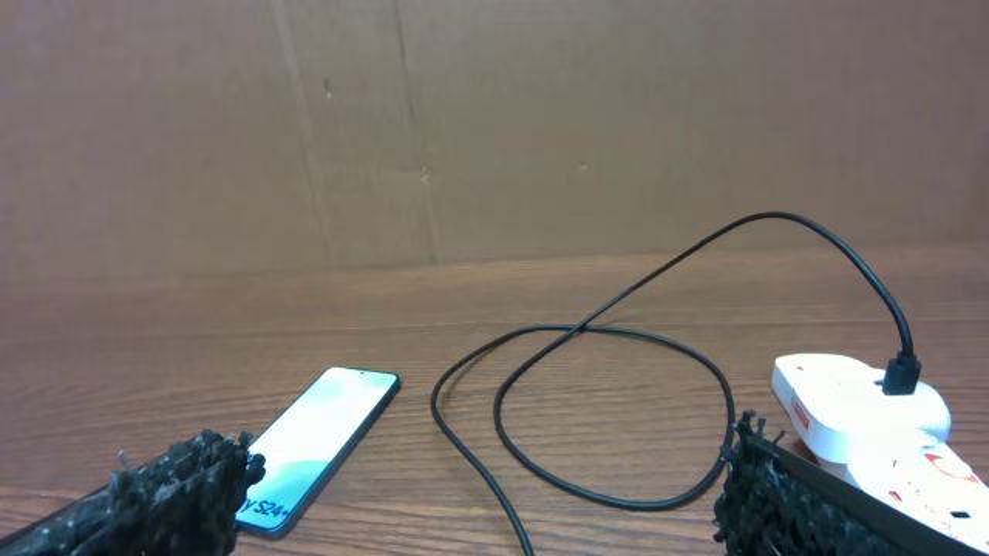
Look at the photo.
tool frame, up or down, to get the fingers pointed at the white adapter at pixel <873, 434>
Move the gripper down.
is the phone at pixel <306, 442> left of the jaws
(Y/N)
Y
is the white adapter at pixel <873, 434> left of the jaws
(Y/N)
N
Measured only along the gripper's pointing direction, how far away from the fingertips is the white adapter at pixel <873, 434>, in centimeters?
13.4 cm from the fingertips.
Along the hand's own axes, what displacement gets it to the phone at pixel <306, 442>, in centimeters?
It's 13.6 cm left, 19.2 cm down and 20.9 cm forward in the gripper's frame.
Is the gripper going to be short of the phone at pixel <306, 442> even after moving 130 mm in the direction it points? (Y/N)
Y
